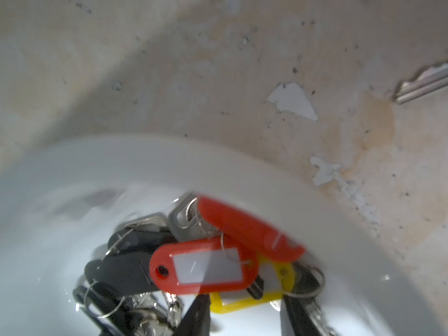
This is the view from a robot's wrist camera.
longest dimension the red-tagged key at (190, 266)
Options: 49mm | 17mm | 29mm
49mm
narrower than 40mm, the red-tagged key at (190, 266)?
Options: No | Yes
Yes
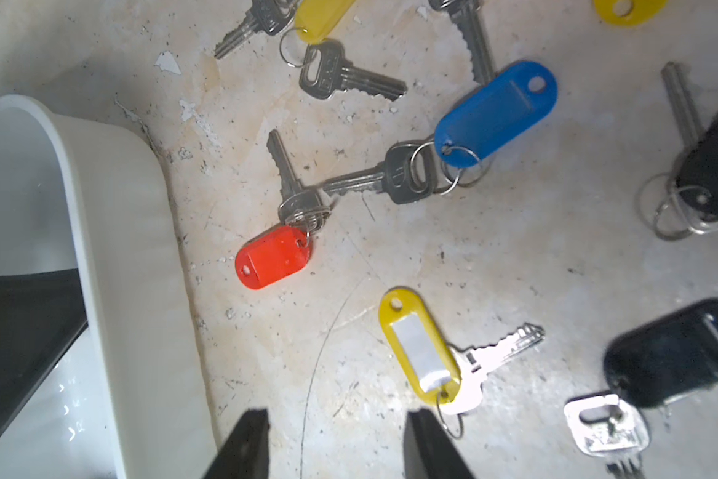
narrower than 40mm, the plastic tag at (512, 102)?
Options: No | Yes
Yes
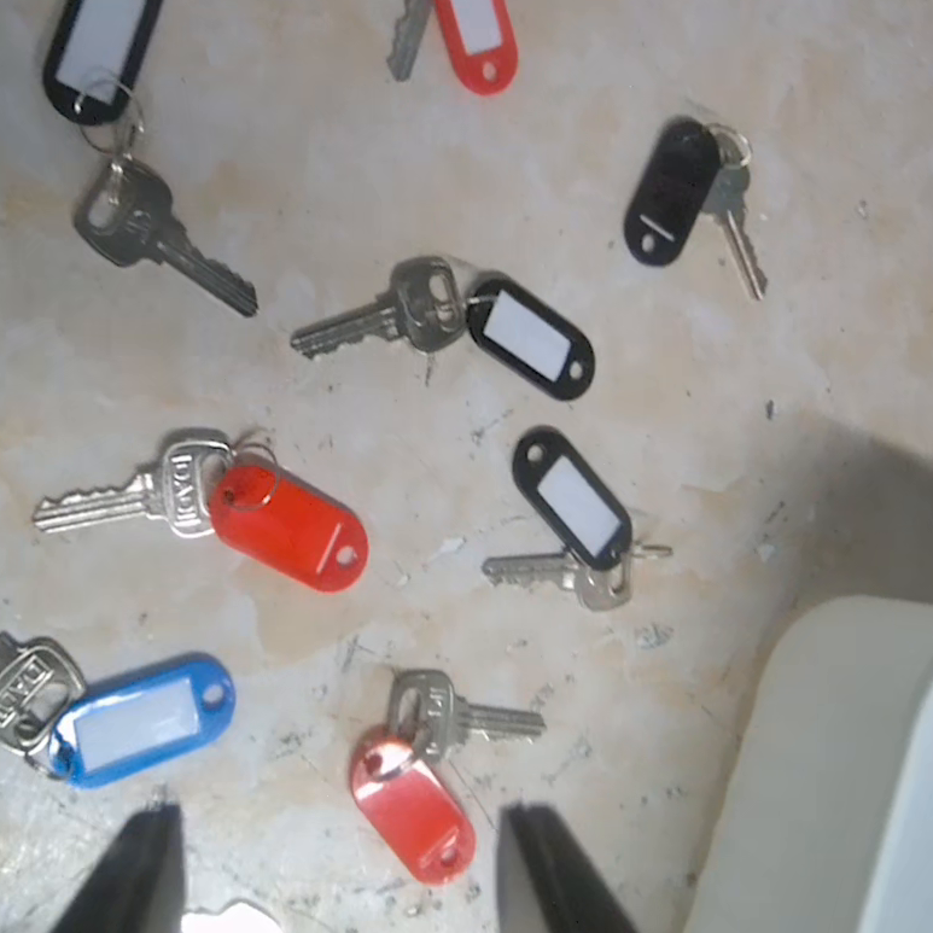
narrower than 50mm, the blue tag at (155, 713)?
Options: No | Yes
Yes
